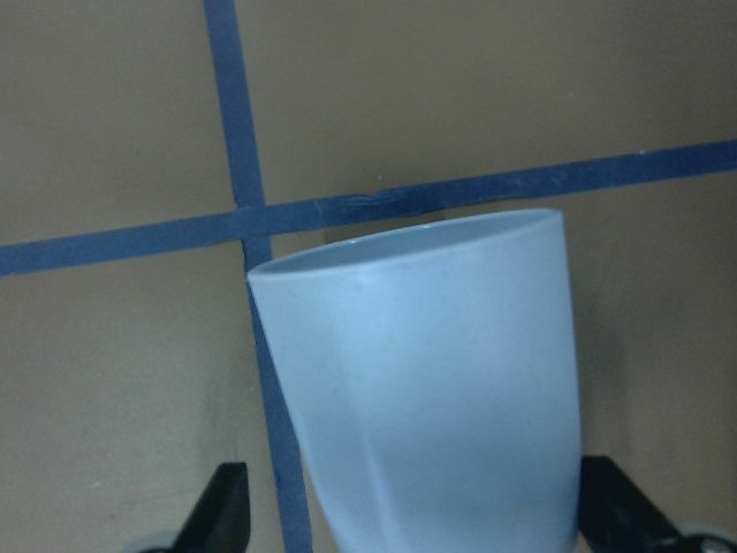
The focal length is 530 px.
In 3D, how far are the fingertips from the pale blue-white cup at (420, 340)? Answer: 2.2 in from the fingertips.
